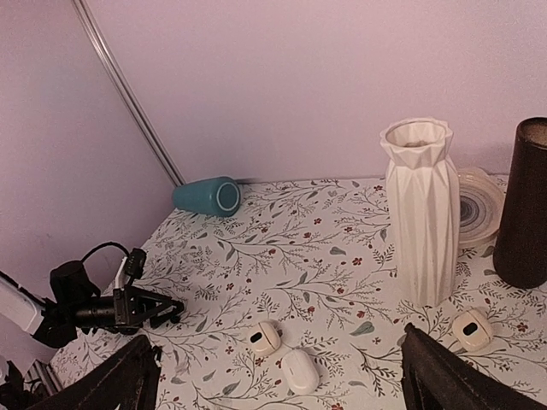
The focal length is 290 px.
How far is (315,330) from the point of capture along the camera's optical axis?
38.5cm

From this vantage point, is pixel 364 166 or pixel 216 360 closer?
pixel 216 360

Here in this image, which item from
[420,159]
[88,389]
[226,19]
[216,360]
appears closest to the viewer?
[88,389]

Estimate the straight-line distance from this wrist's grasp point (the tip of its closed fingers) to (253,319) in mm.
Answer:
377

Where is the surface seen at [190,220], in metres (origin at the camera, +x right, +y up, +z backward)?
(-0.234, -0.048, -0.783)

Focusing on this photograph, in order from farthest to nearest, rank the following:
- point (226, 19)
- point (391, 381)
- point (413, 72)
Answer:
point (226, 19)
point (413, 72)
point (391, 381)

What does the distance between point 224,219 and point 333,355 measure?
453 millimetres

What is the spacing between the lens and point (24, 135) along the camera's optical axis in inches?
21.36

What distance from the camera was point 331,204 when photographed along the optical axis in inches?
23.52

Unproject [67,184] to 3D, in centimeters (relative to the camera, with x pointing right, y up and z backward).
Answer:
(-56.6, 5.0, -65.5)

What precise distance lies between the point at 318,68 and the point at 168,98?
0.440 m

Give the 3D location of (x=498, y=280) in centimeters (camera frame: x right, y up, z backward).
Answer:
(31.2, -10.8, -31.3)

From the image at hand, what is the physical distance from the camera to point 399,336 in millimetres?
326

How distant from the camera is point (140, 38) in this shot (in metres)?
0.631

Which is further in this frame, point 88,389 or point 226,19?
point 226,19

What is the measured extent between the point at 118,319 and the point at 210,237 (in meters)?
0.321

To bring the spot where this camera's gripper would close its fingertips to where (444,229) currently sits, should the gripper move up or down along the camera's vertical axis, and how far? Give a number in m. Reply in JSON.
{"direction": "up", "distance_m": 0.027}

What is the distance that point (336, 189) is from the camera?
2.082 ft

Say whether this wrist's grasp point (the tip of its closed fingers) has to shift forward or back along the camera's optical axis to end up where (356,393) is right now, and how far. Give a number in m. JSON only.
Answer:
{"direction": "forward", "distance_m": 0.196}

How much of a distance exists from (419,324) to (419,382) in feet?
0.985

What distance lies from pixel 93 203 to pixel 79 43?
1.593 ft

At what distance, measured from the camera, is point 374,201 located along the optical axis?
0.553 m

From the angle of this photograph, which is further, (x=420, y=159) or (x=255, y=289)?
(x=255, y=289)

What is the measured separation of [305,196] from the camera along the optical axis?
2.165 feet

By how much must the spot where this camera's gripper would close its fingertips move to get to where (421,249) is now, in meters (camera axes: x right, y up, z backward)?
(0.152, 0.004, -0.182)

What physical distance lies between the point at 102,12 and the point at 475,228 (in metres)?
1.036

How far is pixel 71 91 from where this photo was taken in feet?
2.106
